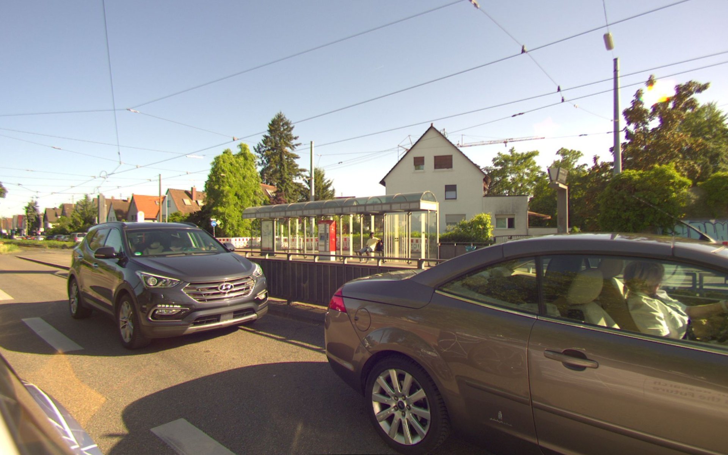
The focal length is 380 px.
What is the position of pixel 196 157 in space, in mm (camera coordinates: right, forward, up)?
(-15743, 36851, 6544)

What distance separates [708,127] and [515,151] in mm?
21140

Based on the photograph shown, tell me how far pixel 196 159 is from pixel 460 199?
2564 centimetres

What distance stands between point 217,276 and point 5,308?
6005mm

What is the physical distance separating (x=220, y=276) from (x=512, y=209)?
3312 cm

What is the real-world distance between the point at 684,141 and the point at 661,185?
18.3ft

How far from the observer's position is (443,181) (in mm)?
35970

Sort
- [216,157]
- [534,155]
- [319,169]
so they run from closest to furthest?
[216,157], [534,155], [319,169]

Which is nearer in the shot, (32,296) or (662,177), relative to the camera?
(32,296)

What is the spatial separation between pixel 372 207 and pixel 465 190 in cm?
2159

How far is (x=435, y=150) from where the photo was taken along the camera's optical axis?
119 ft

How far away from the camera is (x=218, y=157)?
150ft

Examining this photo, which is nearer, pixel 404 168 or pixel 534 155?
pixel 404 168

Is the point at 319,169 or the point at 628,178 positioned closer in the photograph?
the point at 628,178

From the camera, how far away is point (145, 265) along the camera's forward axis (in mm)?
4836

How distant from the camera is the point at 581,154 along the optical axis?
4198 centimetres

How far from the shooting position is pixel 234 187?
46.0 meters

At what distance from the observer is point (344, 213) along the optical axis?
17269 millimetres

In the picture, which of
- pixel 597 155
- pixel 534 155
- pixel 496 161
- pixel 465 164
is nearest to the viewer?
pixel 597 155

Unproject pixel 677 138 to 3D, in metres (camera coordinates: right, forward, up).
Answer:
(18.60, 22.06, 4.98)

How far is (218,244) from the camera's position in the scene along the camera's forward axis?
257 inches

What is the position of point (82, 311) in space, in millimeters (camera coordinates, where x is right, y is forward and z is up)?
(-4738, 6488, -1412)

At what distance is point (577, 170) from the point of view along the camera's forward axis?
42380 mm
